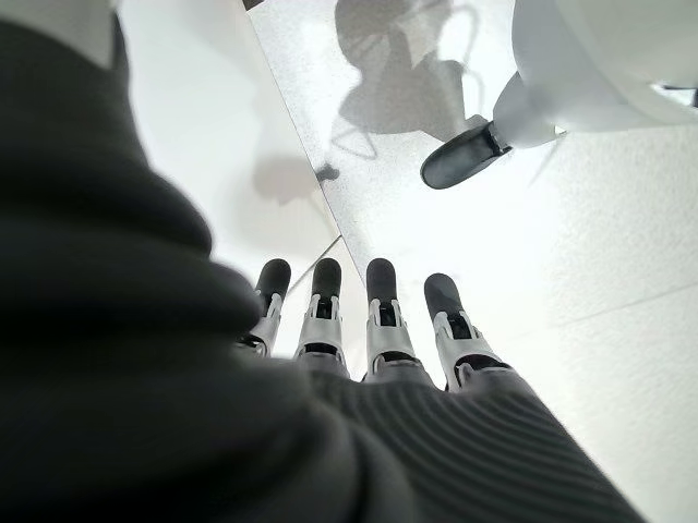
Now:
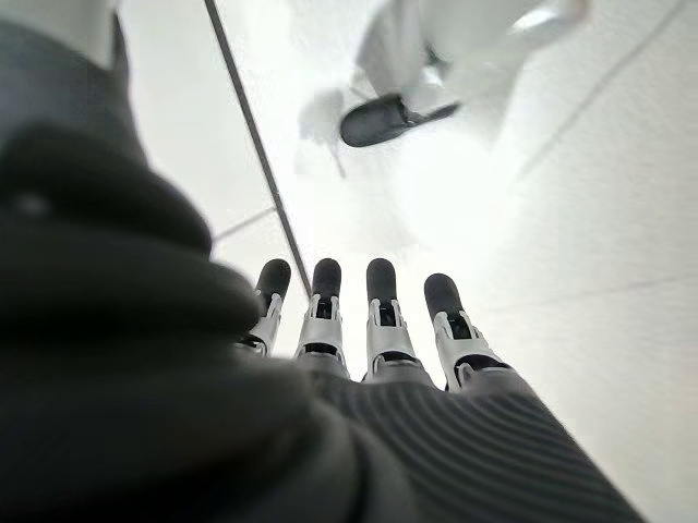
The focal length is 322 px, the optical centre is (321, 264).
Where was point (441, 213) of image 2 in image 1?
[527, 235]
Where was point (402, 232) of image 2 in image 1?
[488, 259]
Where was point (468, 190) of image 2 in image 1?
[554, 209]
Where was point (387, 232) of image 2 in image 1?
[471, 261]
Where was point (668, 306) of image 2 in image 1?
out of view
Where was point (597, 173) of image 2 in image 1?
[685, 179]
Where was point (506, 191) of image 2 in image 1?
[595, 205]
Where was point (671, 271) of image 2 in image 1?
out of view
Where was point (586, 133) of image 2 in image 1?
[668, 141]
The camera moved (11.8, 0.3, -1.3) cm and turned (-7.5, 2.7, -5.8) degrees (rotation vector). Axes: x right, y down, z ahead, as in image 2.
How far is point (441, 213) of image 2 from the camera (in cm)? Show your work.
In image 1: (527, 235)
Lens distortion: small
Without the rotation = (527, 235) rotated by (7.5, -2.7, 5.8) degrees = (513, 213)
Parallax in x = 513 - 441 = 72 px
Pixels from centre = 513 - 321 = 192 px
Depth = (focal length · move right - pixels from centre · move ahead) / parallax = (322 · 11.8 - 192 · (-1.3)) / 72 = (3799.6 - (-249.6)) / 72 = 4049.2 / 72 = 56.2 cm
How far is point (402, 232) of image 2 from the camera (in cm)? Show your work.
In image 1: (488, 259)
Lens distortion: small
Without the rotation = (488, 259) rotated by (7.5, -2.7, 5.8) degrees = (472, 233)
Parallax in x = 472 - 402 = 70 px
Pixels from centre = 472 - 321 = 151 px
Depth = (focal length · move right - pixels from centre · move ahead) / parallax = (322 · 11.8 - 151 · (-1.3)) / 70 = (3799.6 - (-196.3)) / 70 = 3995.9 / 70 = 57.1 cm
